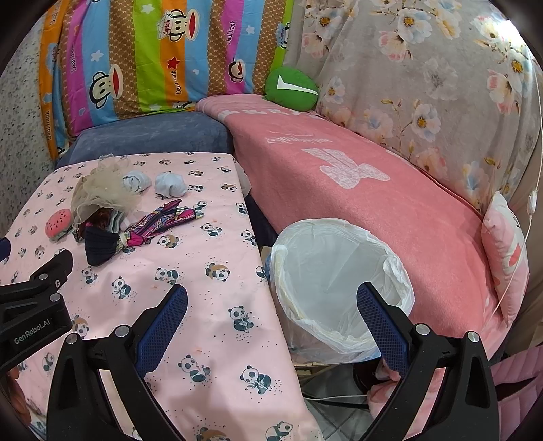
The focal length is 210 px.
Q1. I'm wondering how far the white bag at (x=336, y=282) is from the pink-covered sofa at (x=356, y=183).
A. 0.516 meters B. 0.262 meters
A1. B

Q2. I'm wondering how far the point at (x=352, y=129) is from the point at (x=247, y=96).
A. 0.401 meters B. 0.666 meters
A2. B

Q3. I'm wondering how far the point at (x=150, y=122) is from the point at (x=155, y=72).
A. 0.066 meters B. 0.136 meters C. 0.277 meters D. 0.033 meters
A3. C

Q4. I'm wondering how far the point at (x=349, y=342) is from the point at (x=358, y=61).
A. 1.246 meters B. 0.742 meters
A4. A

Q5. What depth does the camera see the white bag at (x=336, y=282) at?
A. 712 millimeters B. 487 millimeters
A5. B

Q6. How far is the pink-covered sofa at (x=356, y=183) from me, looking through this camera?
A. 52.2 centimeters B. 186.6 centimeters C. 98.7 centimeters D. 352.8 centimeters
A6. A

